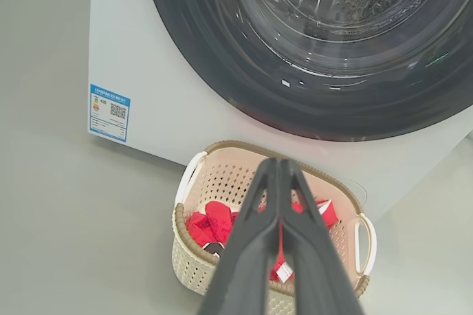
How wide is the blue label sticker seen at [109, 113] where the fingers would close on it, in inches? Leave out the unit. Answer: 2.7
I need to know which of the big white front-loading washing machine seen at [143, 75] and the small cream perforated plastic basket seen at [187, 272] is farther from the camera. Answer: big white front-loading washing machine
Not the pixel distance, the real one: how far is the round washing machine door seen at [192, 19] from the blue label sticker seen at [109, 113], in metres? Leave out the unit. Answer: 0.253
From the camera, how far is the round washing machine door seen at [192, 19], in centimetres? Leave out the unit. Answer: 41.6
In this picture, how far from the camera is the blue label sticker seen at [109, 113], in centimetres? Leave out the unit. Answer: 55.8
